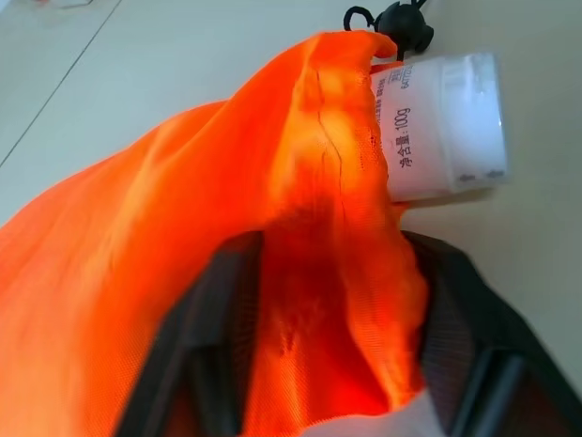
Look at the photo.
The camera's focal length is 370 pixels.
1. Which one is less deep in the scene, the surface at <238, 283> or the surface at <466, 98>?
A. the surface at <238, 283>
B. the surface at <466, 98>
A.
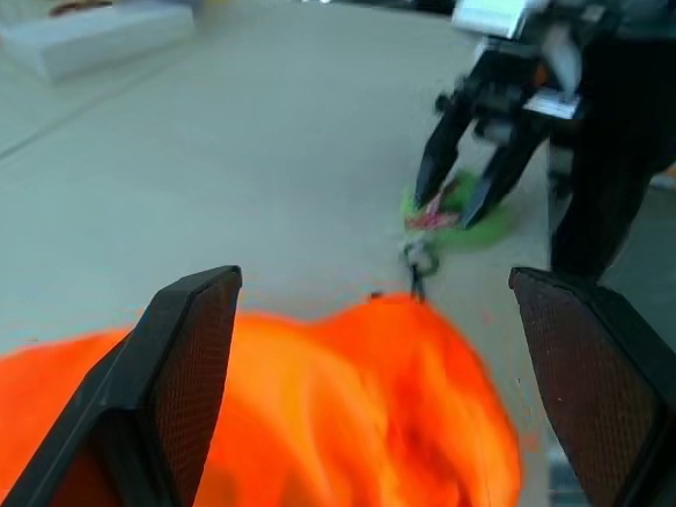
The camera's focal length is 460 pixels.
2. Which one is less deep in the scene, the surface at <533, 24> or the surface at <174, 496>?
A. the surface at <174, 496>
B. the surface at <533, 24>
A.
